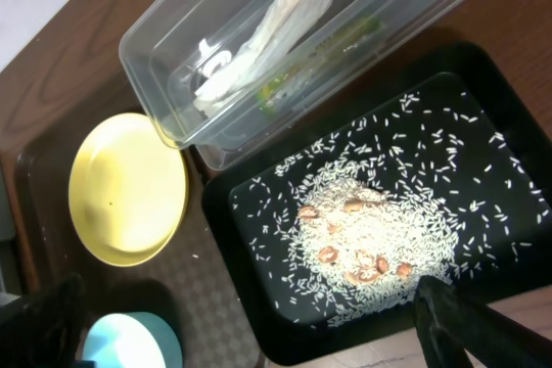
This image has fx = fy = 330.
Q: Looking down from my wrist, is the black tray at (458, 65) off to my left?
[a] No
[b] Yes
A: a
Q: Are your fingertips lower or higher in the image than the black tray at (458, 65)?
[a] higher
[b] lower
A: b
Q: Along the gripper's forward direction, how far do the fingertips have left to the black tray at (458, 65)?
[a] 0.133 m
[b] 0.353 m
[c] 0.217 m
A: c
